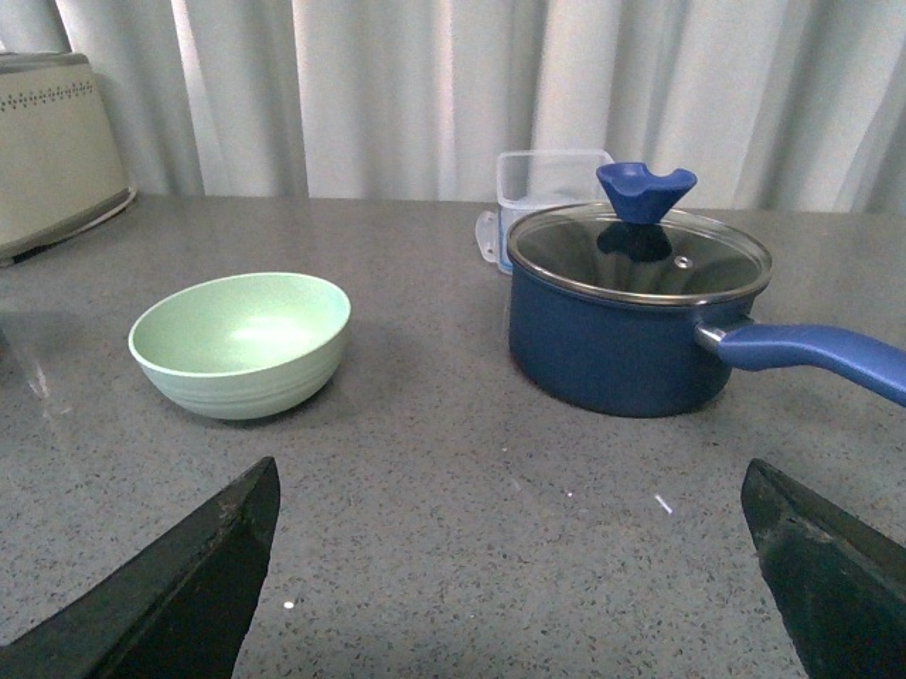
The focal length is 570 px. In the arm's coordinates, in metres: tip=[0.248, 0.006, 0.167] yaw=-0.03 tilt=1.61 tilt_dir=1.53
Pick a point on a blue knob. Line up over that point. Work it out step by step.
Blue knob: pixel (646, 190)
Going straight down, the gripper lands: below the picture
Gap right in the picture ≈ 0.108 m
Gap up in the picture ≈ 0.264 m
Picture right, in the arm's axes = (cos(yaw), sin(yaw)) = (cos(-0.03), sin(-0.03)) = (1.000, -0.030)
Picture up, in the arm's axes = (-sin(yaw), cos(yaw)) = (0.030, 1.000)
Move = gap right · picture right + gap up · picture up = 0.108 · (1.000, -0.030) + 0.264 · (0.030, 1.000) = (0.116, 0.261) m
Target = tip + move = (0.248, 0.006) + (0.116, 0.261) = (0.364, 0.267) m
Length of the move = √(0.116² + 0.261²) = 0.286 m
Lined up to begin with (within 0.02 m)? 0.286 ≥ 0.02, so no
